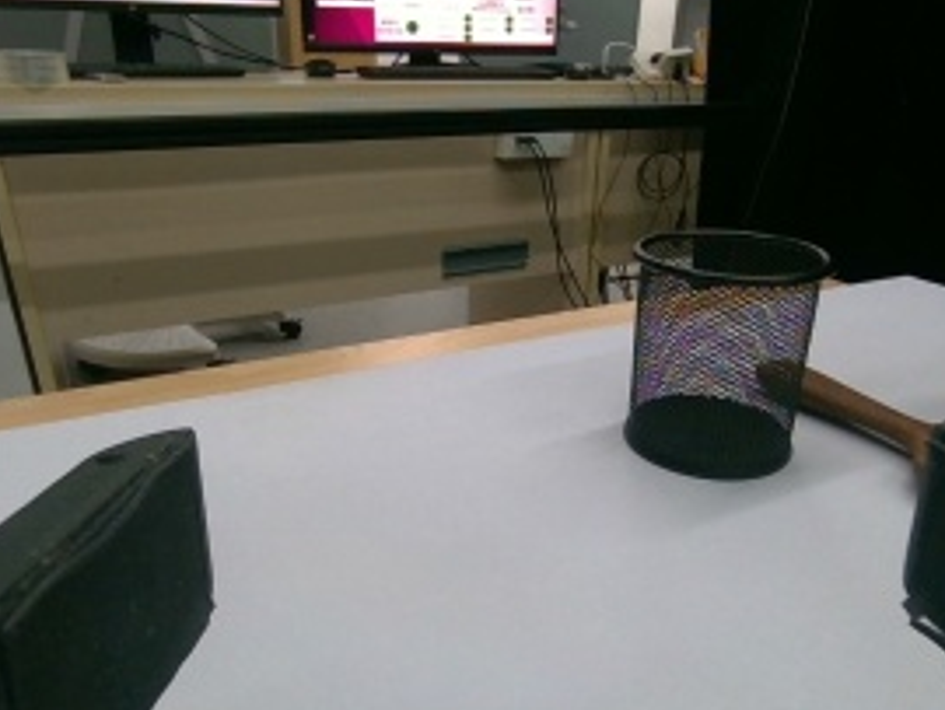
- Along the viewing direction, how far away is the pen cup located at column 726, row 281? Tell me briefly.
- 12.3 inches or so.
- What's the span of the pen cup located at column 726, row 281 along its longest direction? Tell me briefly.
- Best guess, 4.9 inches.
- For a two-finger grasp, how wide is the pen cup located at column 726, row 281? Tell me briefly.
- That'd be about 2.9 inches.
